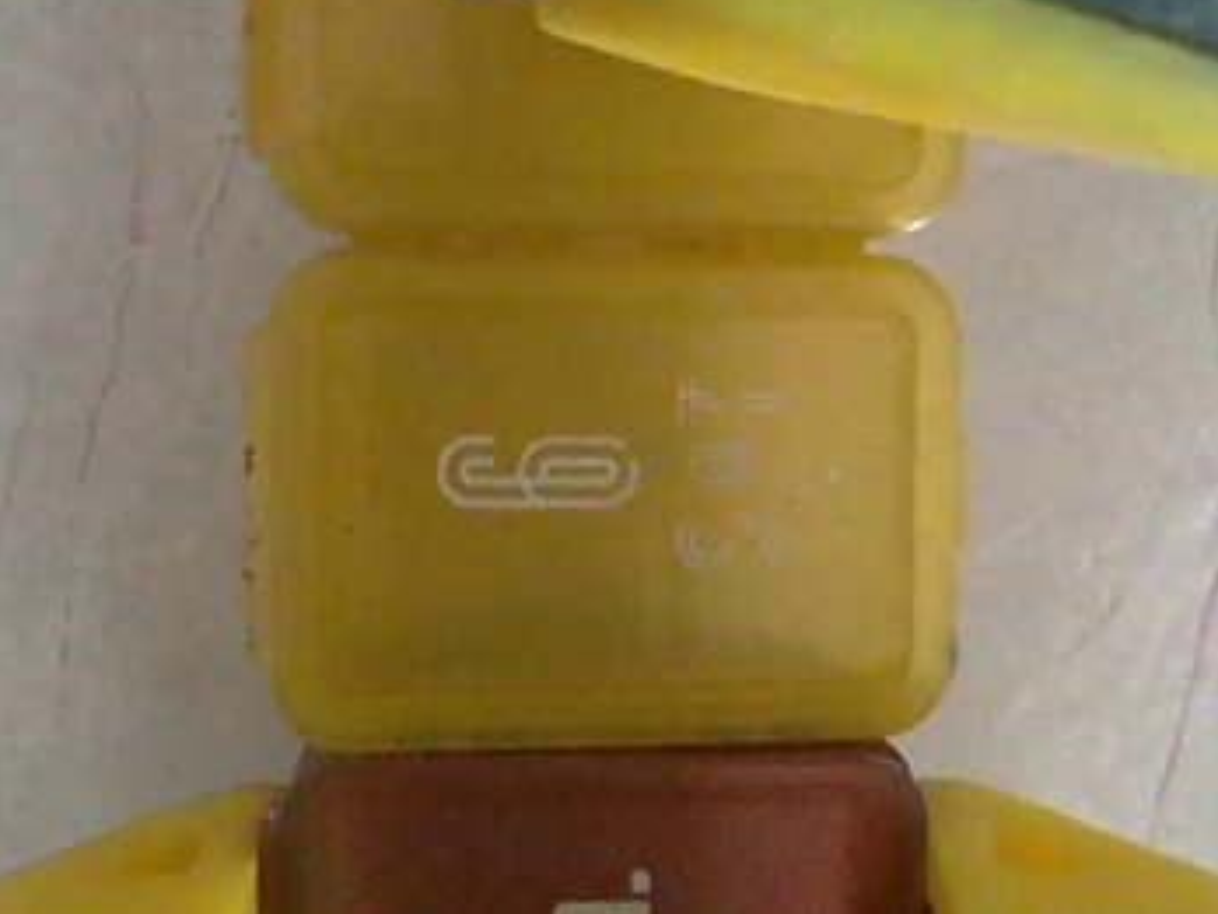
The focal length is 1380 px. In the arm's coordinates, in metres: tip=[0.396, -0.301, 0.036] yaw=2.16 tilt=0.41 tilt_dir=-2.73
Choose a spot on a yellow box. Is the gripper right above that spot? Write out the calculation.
Yellow box: at (579, 499)
Spot straight below the gripper: (597, 868)
Gap right in the picture ≈ -0.002 m
Gap up in the picture ≈ 0.028 m
Picture right, in the arm's axes = (cos(yaw), sin(yaw)) = (cos(2.16), sin(2.16)) = (-0.556, 0.831)
Picture up, in the arm's axes = (-sin(yaw), cos(yaw)) = (-0.831, -0.556)
Move = gap right × picture right + gap up × picture up = -0.002 × (-0.556, 0.831) + 0.028 × (-0.831, -0.556) = (-0.022, -0.017) m
Target = tip + move = (0.396, -0.301) + (-0.022, -0.017) = (0.374, -0.318) m
Distance to move = √((-0.022)² + (-0.017)²) = 0.028 m
Lined up (within 0.02 m)? 0.028 ≥ 0.02, so no
